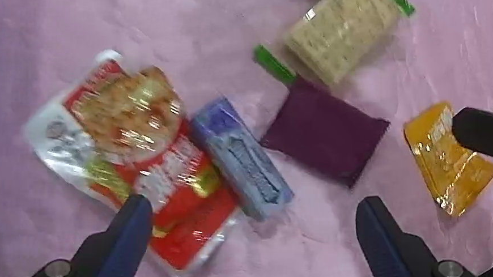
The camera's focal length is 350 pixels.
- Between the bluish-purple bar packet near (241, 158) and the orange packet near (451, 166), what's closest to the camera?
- the bluish-purple bar packet
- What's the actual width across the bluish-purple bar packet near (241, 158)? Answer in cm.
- around 2.7 cm
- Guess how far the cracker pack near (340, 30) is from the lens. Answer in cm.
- around 23.7 cm
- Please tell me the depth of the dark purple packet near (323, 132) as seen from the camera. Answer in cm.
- around 21.3 cm
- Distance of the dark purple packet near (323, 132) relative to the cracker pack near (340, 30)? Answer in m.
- around 0.076 m
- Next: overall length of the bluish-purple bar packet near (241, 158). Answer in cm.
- around 7.3 cm
